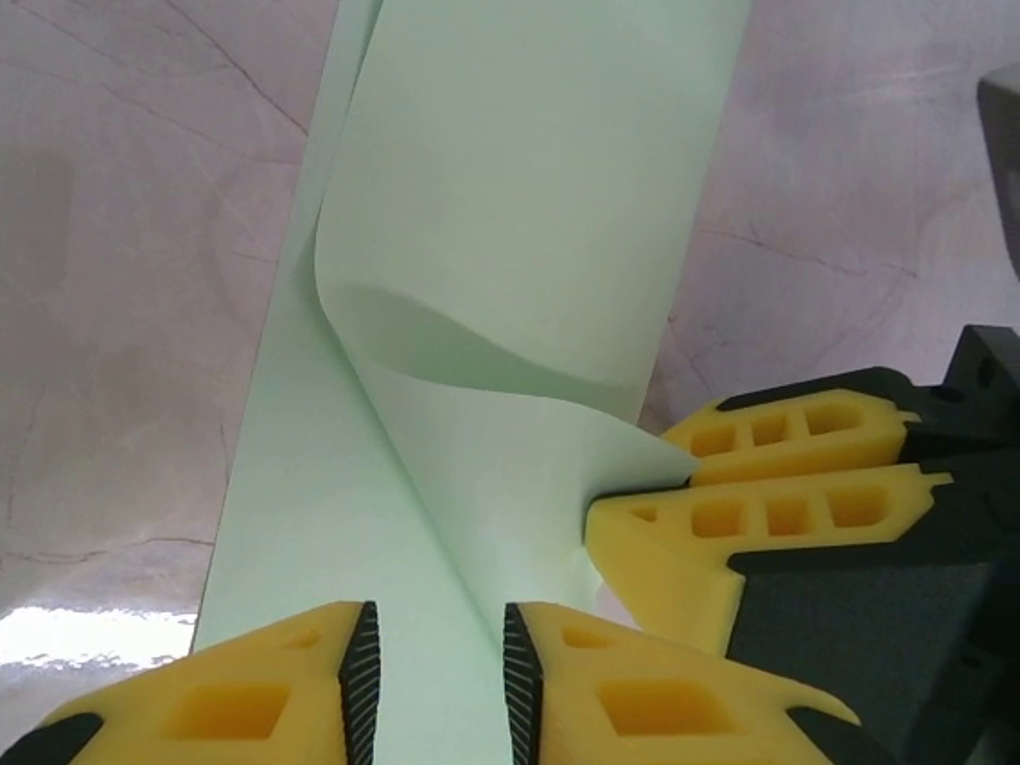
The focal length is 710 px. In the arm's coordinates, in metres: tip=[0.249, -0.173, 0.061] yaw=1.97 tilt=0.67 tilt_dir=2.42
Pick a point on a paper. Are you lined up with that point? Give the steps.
Paper: pixel (501, 209)
Going straight down, the gripper lands at: (295, 527)
Error right in the image ≈ 0.047 m
Error up in the image ≈ 0.057 m
Image right, in the arm's axes = (cos(yaw), sin(yaw)) = (cos(1.97), sin(1.97)) = (-0.389, 0.921)
Image up, in the arm's axes = (-sin(yaw), cos(yaw)) = (-0.921, -0.389)
Move = error right × image right + error up × image up = 0.047 × (-0.389, 0.921) + 0.057 × (-0.921, -0.389) = (-0.071, 0.021) m
New position = tip + move = (0.249, -0.173) + (-0.071, 0.021) = (0.178, -0.152) m
Length of the move = √((-0.071)² + 0.021²) = 0.074 m
Lined up (within 0.02 m)? 0.074 ≥ 0.02, so no
